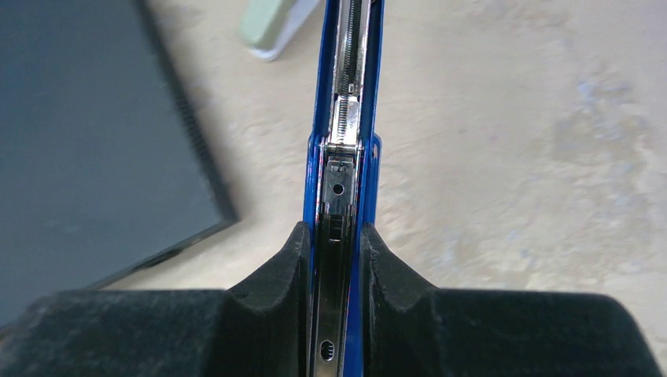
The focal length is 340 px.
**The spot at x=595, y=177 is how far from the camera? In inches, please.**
11.1 in

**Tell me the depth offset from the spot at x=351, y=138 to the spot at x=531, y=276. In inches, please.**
6.0 in

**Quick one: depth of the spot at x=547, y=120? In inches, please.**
11.4 in

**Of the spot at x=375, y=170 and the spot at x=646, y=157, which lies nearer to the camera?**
the spot at x=375, y=170

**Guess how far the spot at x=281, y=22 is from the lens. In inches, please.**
11.1 in

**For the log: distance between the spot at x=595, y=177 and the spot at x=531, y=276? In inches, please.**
3.9 in

